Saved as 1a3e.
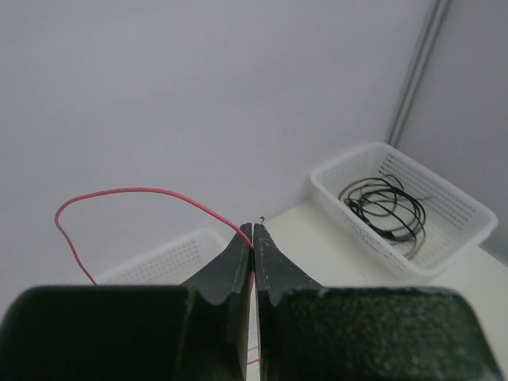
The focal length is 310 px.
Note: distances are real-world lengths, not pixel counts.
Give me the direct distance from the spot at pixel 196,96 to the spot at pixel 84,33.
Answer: My estimate is 16.6 cm.
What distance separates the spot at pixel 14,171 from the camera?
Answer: I'd say 39.1 cm.
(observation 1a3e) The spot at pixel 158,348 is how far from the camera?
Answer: Roughly 3.0 cm from the viewpoint.
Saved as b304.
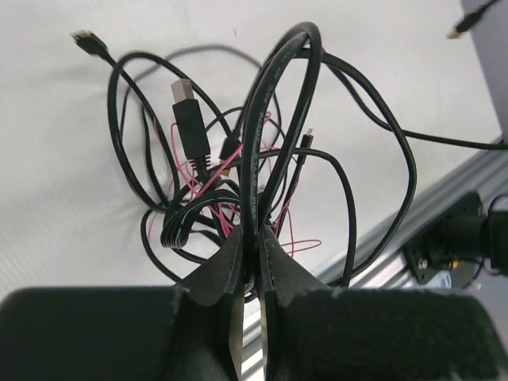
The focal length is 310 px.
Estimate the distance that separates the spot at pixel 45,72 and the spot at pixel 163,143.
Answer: Roughly 12.1 cm in a straight line.
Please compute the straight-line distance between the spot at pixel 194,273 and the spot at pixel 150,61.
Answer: About 29.8 cm, straight-line.
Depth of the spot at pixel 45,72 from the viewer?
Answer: Close to 28.4 cm.
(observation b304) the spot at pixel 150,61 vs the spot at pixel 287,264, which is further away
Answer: The spot at pixel 150,61 is the more distant one.
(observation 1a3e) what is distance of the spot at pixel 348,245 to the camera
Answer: It's 74.3 cm away.
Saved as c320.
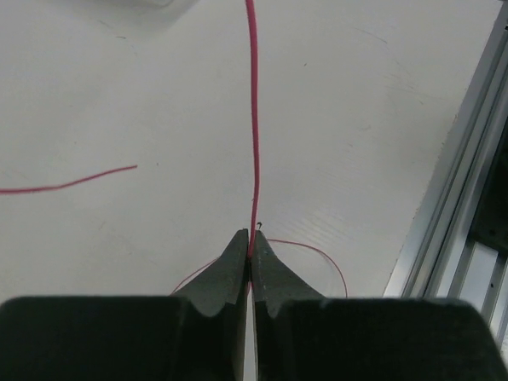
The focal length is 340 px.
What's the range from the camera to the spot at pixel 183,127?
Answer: It's about 38.0 cm away.
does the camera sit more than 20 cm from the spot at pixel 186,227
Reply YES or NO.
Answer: YES
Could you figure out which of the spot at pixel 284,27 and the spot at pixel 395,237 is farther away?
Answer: The more distant is the spot at pixel 284,27.
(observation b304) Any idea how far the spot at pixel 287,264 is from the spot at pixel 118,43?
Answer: Around 31.2 cm.
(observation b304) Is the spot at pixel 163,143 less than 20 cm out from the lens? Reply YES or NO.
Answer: NO
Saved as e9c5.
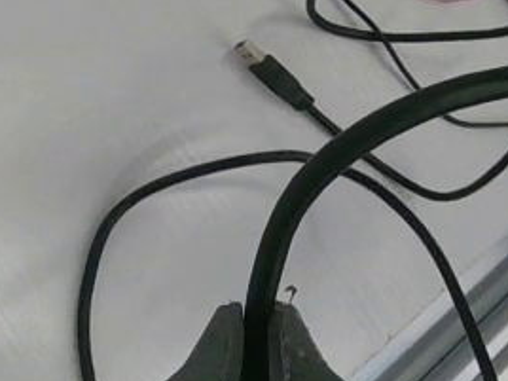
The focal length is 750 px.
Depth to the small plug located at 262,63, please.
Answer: That's 37.4 cm.
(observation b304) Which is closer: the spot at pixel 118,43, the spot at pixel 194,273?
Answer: The nearer one is the spot at pixel 194,273.
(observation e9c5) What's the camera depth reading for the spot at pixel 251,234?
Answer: About 36.5 cm.
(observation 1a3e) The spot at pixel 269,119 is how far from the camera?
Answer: It's roughly 58.6 cm from the lens.
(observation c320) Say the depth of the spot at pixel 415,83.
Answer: Roughly 40.0 cm from the viewpoint.
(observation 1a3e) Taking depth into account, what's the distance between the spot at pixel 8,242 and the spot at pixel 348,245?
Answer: Just about 65.1 cm.
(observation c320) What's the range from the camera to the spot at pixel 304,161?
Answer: Approximately 35.9 cm.
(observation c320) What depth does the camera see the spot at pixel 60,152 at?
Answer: 37.1 cm or so.
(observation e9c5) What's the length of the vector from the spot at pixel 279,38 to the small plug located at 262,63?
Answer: roughly 2.7 cm
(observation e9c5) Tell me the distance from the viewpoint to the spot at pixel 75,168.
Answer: The depth is 33.2 cm.
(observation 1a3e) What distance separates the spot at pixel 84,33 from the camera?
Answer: 34.6 cm or so.
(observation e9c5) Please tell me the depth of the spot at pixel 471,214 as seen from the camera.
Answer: 43.0 cm, roughly.
